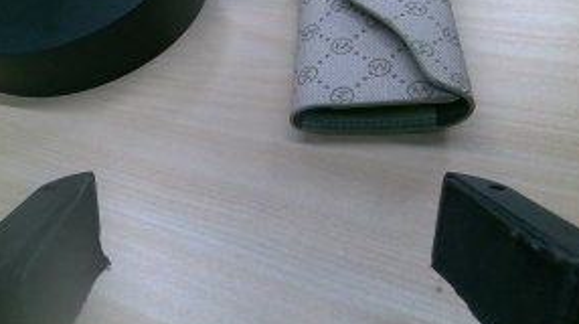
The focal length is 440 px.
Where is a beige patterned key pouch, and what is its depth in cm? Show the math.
Location: (381, 82)
Opposite edges: (300, 29), (456, 29)
Apparent size = 456 − 300 = 156 px
Actual size ≈ 6.0 cm
Depth = focal length × actual size / apparent size = 440 × 6.0 / 156 = 16.9 cm
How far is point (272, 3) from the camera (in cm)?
23.2
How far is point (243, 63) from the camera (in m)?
0.21
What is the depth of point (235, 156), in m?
0.18
